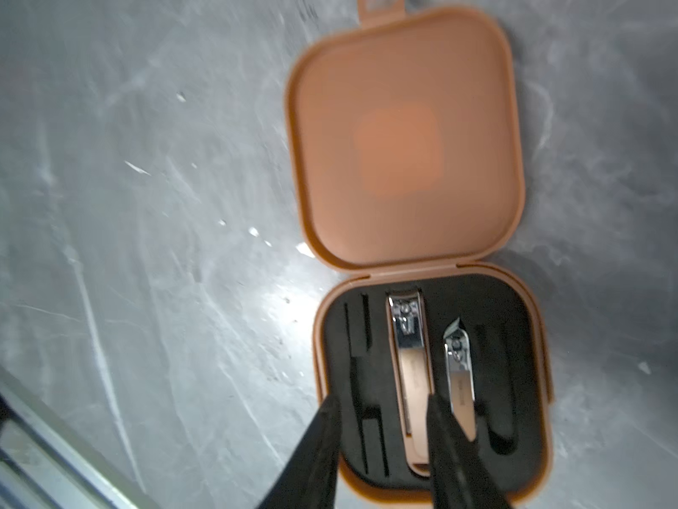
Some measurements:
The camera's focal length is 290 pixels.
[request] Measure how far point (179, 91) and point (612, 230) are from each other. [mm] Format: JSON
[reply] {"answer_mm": 244}
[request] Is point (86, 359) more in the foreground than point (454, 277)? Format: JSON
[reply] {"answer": false}
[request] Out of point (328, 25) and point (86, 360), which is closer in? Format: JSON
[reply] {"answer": "point (328, 25)"}
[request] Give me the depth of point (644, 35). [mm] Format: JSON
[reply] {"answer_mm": 112}
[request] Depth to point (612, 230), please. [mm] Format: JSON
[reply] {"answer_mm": 120}
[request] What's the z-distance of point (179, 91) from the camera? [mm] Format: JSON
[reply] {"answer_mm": 181}
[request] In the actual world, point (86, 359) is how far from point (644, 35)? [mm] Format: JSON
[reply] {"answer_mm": 358}
